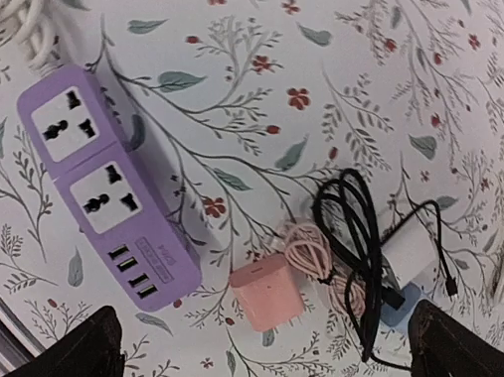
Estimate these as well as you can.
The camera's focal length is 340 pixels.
To blur out the purple power strip for privacy, which half of the image should I blur, right or left?
=> left
Is the purple power strip lost if only the right half of the frame is kept?
=> yes
If the photo is trimmed a little at a time from the bottom, which of the purple power strip or the pink charger gets cut off first?
=> the pink charger
